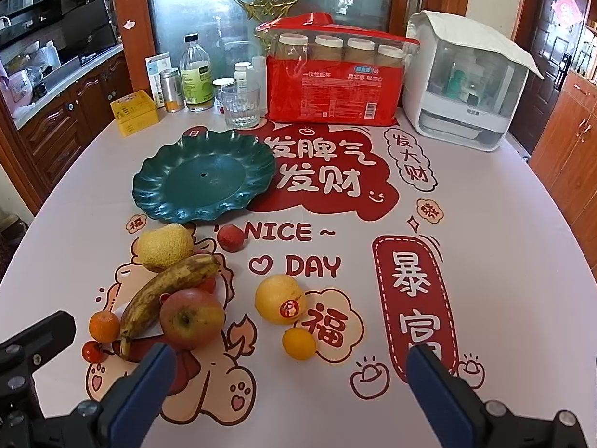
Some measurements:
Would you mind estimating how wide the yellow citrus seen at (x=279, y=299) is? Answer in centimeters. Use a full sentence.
The span of the yellow citrus seen at (x=279, y=299) from edge to edge is 5.1 cm.

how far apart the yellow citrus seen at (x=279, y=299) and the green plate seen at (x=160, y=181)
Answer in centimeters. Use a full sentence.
distance from the yellow citrus seen at (x=279, y=299) to the green plate seen at (x=160, y=181) is roughly 32.1 cm

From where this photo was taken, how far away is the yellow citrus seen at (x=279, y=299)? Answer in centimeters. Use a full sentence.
In this image, the depth of the yellow citrus seen at (x=279, y=299) is roughly 29.3 cm.

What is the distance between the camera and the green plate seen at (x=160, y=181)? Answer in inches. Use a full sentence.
The range from the camera to the green plate seen at (x=160, y=181) is 18.0 in.

